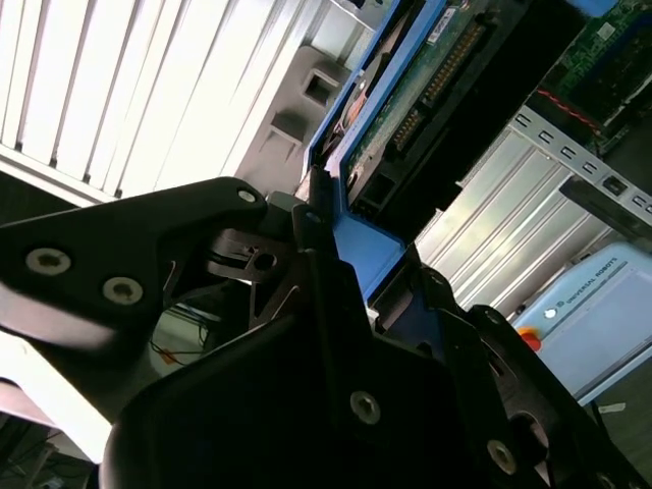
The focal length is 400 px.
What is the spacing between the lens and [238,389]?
0.065 metres

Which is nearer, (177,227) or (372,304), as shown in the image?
(177,227)

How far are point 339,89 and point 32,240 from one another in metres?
0.388

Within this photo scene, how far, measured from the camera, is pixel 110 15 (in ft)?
1.300

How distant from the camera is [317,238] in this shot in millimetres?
107

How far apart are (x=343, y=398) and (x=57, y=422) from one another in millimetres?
50

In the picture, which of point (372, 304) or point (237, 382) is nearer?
point (237, 382)

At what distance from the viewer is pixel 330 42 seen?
406mm

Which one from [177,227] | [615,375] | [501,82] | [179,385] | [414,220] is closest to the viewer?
[179,385]

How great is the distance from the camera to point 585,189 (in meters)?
0.330

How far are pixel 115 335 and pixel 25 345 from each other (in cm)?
1.5

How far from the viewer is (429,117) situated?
0.119 m

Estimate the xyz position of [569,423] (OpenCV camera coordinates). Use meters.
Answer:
(0.057, 0.042, 0.093)

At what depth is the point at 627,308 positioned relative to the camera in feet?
1.758

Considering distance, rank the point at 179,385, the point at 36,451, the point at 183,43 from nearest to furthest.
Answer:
the point at 179,385, the point at 183,43, the point at 36,451

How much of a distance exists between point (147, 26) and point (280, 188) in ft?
0.701

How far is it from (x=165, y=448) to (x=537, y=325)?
583mm

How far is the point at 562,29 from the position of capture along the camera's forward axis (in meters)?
0.102

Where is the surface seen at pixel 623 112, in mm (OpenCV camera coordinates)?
(313, -135, 417)

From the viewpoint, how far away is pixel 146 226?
83 mm

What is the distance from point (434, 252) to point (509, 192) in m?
0.118

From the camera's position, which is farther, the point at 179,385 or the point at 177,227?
the point at 177,227

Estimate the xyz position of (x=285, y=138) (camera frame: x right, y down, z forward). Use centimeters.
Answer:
(-4.3, -11.5, 44.8)
